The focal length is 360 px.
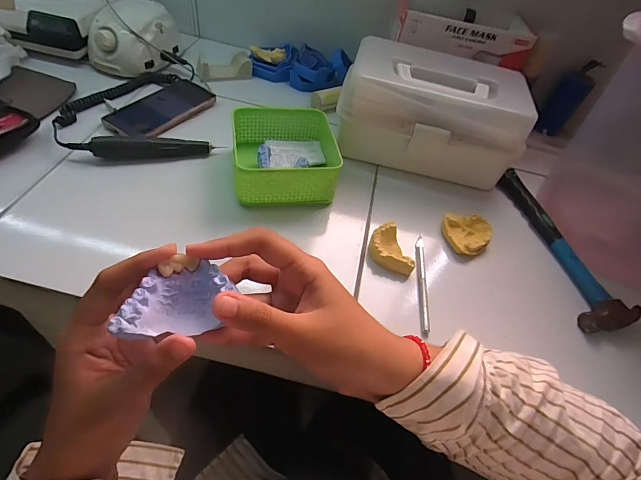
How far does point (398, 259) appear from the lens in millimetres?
420

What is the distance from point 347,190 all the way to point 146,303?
1.355 feet

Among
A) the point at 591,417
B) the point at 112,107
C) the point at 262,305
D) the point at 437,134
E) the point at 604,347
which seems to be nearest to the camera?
the point at 262,305

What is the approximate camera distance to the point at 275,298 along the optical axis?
0.797ft

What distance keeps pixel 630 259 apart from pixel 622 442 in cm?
32.8

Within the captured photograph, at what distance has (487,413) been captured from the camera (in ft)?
0.749

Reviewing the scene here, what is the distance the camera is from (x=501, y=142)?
49.4 centimetres

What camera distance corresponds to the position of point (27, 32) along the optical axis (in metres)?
0.572

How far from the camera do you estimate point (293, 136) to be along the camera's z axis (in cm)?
53.6

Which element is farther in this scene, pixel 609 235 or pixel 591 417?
pixel 609 235

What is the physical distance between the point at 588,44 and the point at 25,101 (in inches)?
33.13

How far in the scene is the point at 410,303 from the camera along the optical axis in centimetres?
41.2

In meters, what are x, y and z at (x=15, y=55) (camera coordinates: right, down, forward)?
(-0.476, -0.289, 0.568)

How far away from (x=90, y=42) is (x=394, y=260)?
1.936 feet

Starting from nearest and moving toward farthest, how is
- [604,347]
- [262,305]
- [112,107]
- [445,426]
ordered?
[262,305]
[445,426]
[604,347]
[112,107]

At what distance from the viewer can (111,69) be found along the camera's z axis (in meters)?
0.582

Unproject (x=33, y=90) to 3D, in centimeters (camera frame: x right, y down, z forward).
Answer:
(-42.5, -22.2, 53.9)

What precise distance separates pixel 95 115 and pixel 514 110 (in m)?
0.580

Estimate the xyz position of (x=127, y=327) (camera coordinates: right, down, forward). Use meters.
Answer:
(-0.099, 0.045, 0.186)

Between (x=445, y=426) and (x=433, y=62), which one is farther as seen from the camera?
(x=433, y=62)

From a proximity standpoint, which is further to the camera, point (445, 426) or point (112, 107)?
point (112, 107)

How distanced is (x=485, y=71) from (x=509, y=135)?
103 mm

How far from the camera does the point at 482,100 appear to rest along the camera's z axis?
0.480 meters
